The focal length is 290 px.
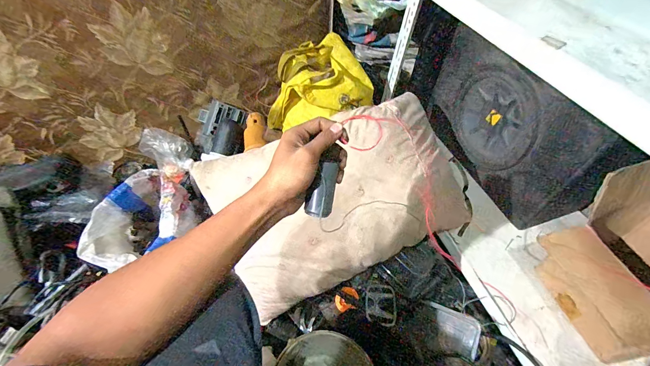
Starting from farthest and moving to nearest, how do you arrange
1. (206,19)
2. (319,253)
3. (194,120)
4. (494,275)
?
(194,120) > (206,19) > (494,275) > (319,253)

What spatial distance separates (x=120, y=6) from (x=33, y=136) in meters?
0.412

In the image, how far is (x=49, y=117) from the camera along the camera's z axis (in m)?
0.731

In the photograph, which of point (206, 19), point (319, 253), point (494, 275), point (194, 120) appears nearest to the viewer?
point (319, 253)

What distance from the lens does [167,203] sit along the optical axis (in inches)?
26.58

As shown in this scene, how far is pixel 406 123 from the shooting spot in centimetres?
68.8

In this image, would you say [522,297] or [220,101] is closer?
[522,297]

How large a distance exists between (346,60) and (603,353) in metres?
0.814

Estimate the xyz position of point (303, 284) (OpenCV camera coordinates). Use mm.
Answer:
(-46, 216, 621)

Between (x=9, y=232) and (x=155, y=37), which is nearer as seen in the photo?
(x=9, y=232)

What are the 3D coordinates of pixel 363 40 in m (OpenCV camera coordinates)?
(0.120, -0.446, 0.919)

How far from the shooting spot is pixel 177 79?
0.811 m

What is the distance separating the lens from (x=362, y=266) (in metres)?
0.638

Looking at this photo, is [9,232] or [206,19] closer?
[9,232]

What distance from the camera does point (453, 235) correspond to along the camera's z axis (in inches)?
28.85

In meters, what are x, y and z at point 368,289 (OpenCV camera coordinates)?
(0.106, 0.259, 0.714)

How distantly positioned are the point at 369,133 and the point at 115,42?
629 mm

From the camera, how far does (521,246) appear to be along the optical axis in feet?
2.363

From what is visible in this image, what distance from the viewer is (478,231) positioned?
0.749 meters

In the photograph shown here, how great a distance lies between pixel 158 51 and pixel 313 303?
29.14 inches

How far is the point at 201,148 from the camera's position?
0.860m

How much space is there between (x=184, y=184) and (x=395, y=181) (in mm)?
626

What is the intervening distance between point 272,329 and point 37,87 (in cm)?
76.8
